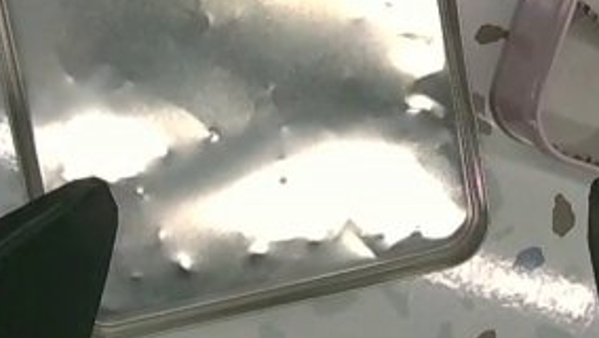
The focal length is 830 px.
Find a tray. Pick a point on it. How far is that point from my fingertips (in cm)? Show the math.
Where the fingertips would meet: pixel (347, 196), depth ≈ 14.8 cm
Tray: pixel (226, 32), depth ≈ 34.1 cm
Forward = object depth − fingertip depth = 34.1 − 14.8 = 19.3 cm
Right of the fingertips ≈ -6.1 cm
Down from the fingertips ≈ -3.6 cm
Total distance = √(forward² + right² + down²) = √(19.3² + (-6.1)² + (-3.6)²) = 20.6 cm
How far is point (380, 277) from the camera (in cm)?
36.0
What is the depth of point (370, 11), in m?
0.351
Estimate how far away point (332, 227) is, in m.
0.354
